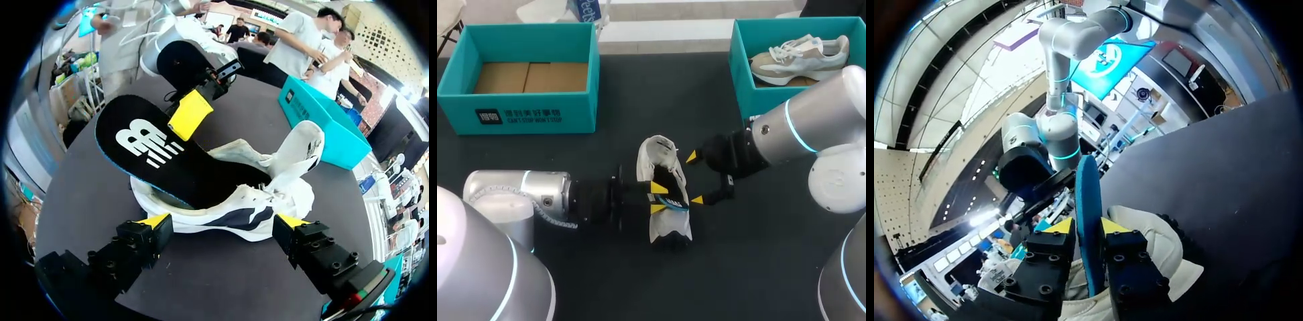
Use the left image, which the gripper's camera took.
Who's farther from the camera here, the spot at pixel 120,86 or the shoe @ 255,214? The spot at pixel 120,86, it's more distant.
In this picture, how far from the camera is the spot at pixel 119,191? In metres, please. Somewhere near 0.192 m.
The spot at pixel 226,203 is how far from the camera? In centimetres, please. Roughly 12.4 cm from the viewpoint.
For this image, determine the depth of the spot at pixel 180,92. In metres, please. The depth is 0.172 m.
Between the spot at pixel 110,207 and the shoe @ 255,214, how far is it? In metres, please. About 0.226 m.
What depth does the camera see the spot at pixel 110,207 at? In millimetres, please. 169 mm.
